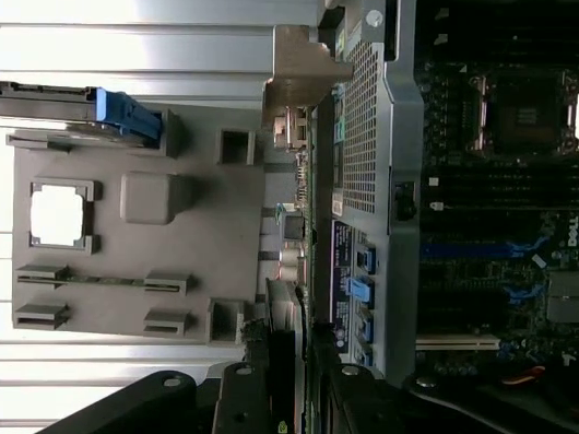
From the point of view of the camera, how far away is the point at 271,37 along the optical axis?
374 millimetres

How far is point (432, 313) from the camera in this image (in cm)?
38.8

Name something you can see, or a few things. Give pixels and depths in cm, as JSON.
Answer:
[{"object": "gpu", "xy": [290, 276], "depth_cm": 16.2}]

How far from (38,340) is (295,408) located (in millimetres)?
345

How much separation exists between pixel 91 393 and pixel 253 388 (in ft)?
1.194

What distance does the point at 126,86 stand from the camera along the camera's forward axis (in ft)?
1.213

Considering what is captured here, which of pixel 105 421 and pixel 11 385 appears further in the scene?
pixel 11 385

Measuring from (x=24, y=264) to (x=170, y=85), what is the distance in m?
0.205

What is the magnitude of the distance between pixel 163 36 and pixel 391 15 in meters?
0.219

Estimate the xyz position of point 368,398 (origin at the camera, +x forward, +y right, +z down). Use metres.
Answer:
(0.096, 0.017, 0.040)

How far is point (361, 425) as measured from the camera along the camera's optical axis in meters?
0.084

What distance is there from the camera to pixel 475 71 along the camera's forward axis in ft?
1.216

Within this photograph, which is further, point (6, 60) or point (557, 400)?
point (6, 60)

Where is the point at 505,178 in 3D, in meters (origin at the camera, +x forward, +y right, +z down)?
(0.381, 0.186, -0.033)

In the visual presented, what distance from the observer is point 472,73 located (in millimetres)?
371

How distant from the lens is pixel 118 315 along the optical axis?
0.380m

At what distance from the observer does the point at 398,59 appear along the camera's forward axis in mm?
233
